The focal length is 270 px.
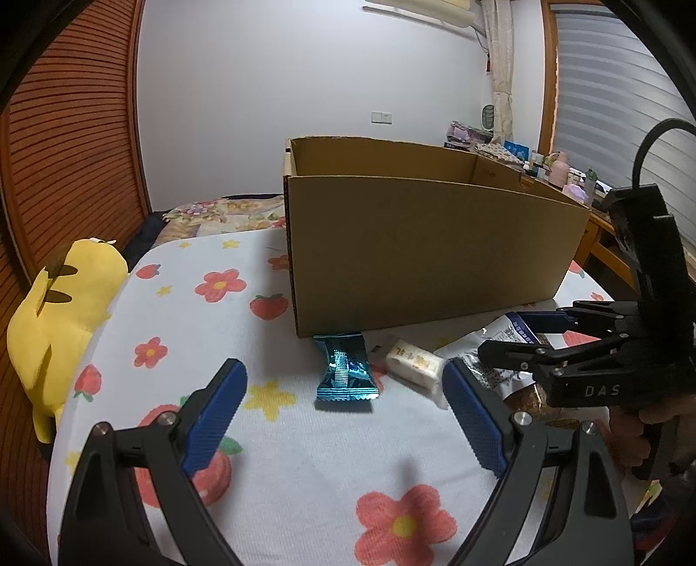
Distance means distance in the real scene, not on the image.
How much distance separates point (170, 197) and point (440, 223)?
224.9cm

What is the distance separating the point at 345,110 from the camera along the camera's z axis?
66.27 inches

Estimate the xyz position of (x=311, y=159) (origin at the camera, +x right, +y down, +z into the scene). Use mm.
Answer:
(-46, -173, 328)

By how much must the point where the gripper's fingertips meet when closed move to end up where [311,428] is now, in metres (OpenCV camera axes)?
(-0.021, 0.049, 0.014)

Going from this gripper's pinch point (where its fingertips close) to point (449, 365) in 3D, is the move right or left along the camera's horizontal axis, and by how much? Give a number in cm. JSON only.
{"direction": "right", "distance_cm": 4.5}

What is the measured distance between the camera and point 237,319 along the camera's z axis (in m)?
0.21

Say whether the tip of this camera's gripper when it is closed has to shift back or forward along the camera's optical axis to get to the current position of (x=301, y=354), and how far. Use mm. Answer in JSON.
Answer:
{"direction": "forward", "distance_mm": 60}

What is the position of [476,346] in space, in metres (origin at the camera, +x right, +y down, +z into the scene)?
(0.096, 0.042, 0.176)

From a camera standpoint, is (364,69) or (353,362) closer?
(353,362)

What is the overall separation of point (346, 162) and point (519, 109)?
2.14 meters

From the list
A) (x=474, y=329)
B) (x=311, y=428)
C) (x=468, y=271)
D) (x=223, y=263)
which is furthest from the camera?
(x=223, y=263)

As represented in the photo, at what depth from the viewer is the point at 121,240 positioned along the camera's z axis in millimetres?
684

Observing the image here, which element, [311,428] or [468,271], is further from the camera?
[468,271]

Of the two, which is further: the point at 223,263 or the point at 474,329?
the point at 223,263

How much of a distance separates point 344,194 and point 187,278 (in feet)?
0.71

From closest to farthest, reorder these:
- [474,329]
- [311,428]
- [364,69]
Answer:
[311,428] < [474,329] < [364,69]

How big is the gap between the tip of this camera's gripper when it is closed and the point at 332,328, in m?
0.07

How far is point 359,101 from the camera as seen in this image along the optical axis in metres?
1.66

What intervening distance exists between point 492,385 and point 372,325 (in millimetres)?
103

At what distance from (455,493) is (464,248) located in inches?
6.37

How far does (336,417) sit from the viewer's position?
151 millimetres

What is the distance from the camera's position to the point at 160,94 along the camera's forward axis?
118.6 centimetres

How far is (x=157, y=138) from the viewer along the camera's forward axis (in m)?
1.40

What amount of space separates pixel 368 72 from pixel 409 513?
2242mm

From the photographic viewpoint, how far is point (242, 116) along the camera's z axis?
1527 millimetres

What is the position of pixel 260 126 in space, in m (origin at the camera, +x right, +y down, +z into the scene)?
(-0.618, -1.178, 1.614)

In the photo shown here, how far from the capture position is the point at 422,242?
167 mm
